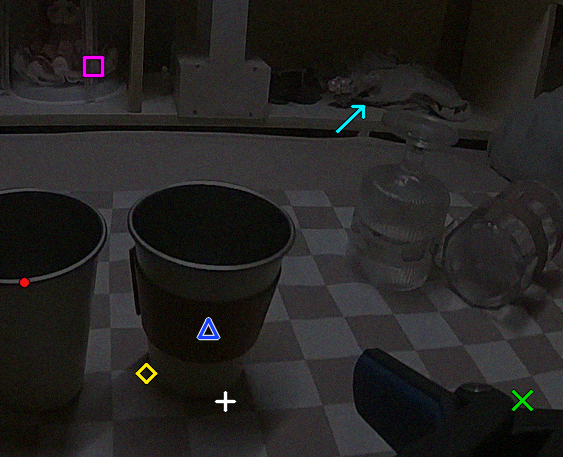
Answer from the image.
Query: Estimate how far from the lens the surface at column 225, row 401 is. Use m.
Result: The depth of the surface at column 225, row 401 is 0.318 metres.
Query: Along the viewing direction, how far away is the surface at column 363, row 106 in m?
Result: The camera sees the surface at column 363, row 106 at a depth of 0.949 metres.
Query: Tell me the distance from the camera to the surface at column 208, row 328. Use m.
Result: The surface at column 208, row 328 sits 0.279 metres from the camera.
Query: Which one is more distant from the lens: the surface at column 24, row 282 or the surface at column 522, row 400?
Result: Depth comparison of the surface at column 24, row 282 and the surface at column 522, row 400: the farther is the surface at column 522, row 400.
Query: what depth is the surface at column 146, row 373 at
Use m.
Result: The image puts the surface at column 146, row 373 at a depth of 0.325 metres.
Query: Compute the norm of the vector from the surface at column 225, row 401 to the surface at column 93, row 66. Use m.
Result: The direct distance between the surface at column 225, row 401 and the surface at column 93, row 66 works out to 0.629 metres.
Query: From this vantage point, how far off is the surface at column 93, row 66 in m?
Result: The surface at column 93, row 66 appears at a camera distance of 0.788 metres.
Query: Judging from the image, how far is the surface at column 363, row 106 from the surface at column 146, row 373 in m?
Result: Measured in 3D, the distance from the surface at column 363, row 106 to the surface at column 146, row 373 is 0.723 metres.
